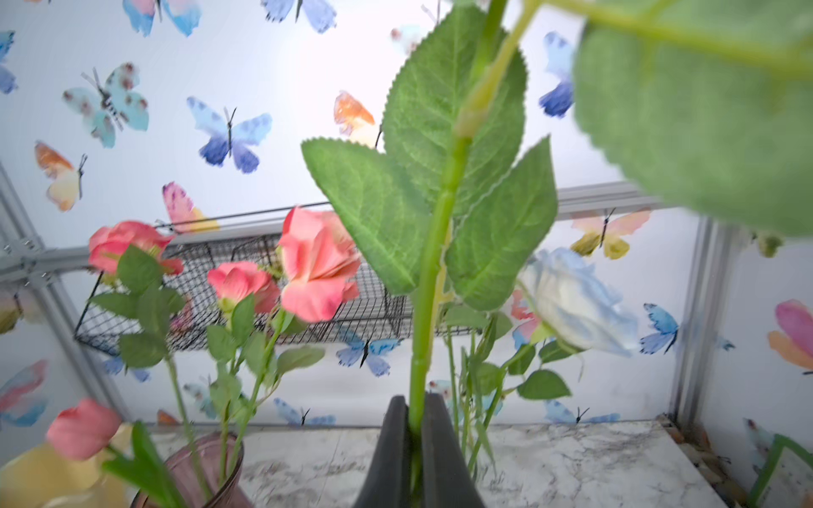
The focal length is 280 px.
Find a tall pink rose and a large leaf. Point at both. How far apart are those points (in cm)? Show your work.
Tall pink rose: pixel (320, 255), depth ≈ 21.4 cm
Large leaf: pixel (345, 184), depth ≈ 7.9 cm
Difference in the image plane ≈ 5.3 cm
Depth difference = 21.4 − 7.9 = 13.5 cm
Distance = √(difference in the image plane² + depth difference²) = √(5.3² + 13.5²) = 14.5 cm
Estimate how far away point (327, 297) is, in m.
0.215
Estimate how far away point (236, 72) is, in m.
0.438
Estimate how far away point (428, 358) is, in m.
0.084
